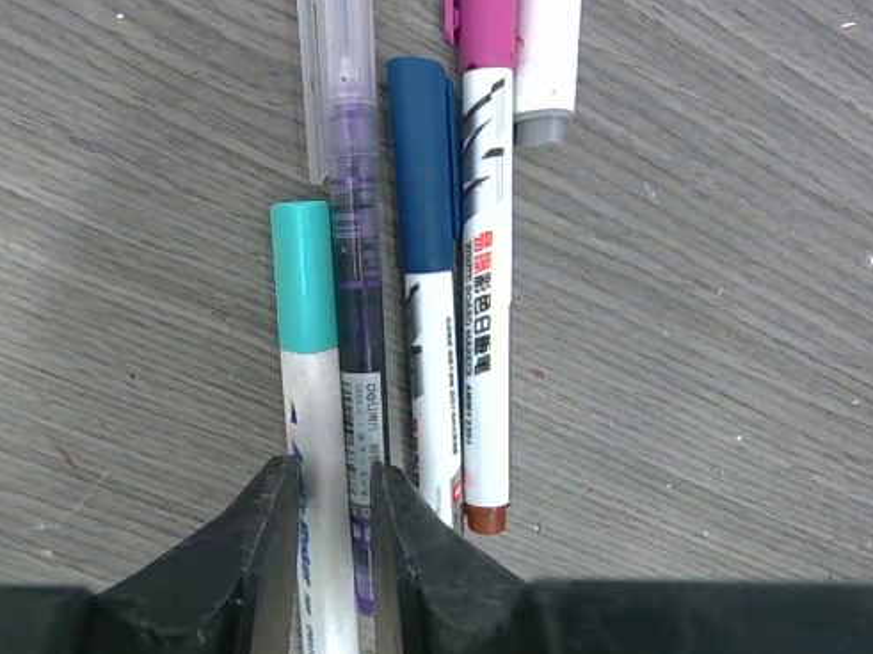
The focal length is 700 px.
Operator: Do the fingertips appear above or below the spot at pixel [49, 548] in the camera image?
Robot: Above.
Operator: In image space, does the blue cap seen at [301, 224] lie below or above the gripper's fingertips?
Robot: Above.
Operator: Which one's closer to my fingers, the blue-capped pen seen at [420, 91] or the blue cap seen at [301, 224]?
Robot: The blue cap.
